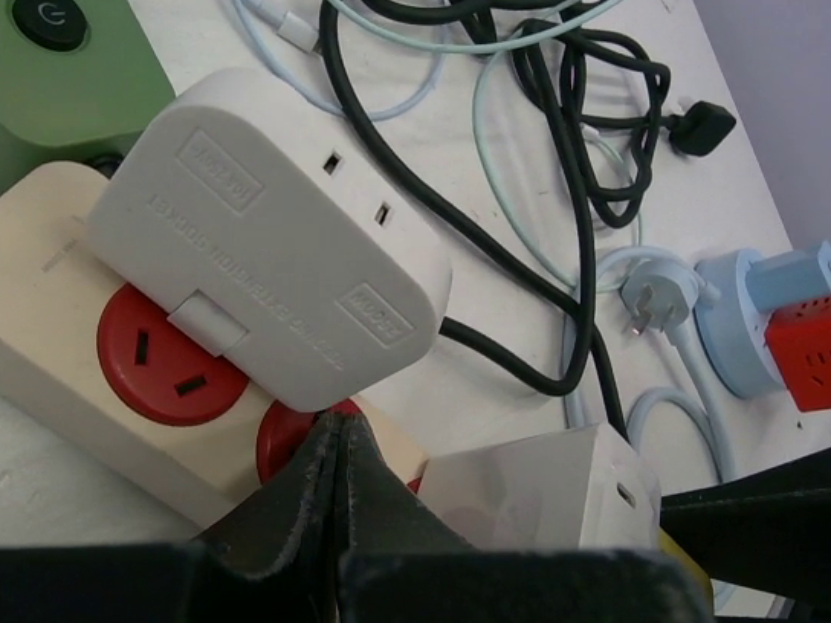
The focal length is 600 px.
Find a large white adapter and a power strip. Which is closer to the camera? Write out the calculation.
Large white adapter: at (248, 216), depth ≈ 10.2 cm
Power strip: at (29, 51), depth ≈ 13.4 cm
Comparison: 10.2 < 13.4
Closer to the camera: large white adapter
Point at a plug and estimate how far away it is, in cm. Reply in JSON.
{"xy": [706, 124], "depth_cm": 41.6}
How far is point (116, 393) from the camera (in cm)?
11.9
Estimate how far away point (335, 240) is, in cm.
10.2
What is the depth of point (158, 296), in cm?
11.9
